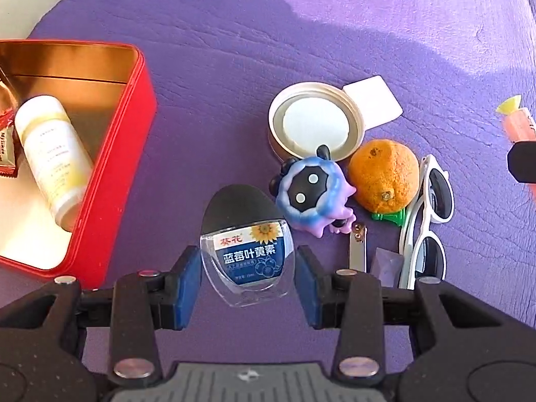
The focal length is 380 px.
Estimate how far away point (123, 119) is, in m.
0.253
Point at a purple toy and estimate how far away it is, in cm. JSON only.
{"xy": [312, 190], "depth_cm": 24.1}
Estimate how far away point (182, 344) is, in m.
0.234
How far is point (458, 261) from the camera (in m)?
0.261
